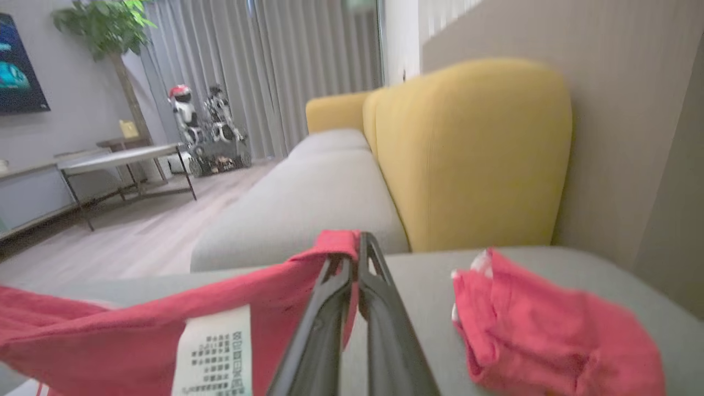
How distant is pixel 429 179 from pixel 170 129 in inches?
165.80

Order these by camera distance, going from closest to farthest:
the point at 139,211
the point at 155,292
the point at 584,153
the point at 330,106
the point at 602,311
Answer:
the point at 602,311, the point at 155,292, the point at 584,153, the point at 139,211, the point at 330,106

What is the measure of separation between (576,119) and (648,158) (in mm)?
168

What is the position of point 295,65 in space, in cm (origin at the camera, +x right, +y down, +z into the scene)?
(-71.4, -194.1, 338.0)

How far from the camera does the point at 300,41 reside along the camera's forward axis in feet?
10.741

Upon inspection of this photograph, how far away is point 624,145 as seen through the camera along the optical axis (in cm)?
43.3

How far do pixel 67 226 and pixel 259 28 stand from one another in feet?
9.378

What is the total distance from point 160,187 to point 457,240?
323.0 centimetres

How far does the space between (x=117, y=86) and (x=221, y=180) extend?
1.540 m

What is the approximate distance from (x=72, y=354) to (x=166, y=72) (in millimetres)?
4405

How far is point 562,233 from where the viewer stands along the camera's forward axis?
1.922ft

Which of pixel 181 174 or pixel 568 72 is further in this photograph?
pixel 181 174

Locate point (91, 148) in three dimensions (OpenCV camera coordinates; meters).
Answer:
(-2.454, -0.671, 2.453)

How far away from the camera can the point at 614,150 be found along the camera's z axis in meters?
0.452

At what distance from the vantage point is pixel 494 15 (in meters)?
0.768

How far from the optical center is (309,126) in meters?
2.917

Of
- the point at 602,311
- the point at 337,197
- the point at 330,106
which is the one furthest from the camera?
the point at 330,106

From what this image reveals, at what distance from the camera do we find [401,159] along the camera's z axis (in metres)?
0.733

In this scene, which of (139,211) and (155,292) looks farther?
(139,211)

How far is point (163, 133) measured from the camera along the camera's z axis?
3.625 m

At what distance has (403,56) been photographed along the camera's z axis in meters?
2.089

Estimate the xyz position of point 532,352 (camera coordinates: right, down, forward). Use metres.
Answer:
(0.149, 0.110, 0.220)

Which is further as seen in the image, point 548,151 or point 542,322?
point 548,151
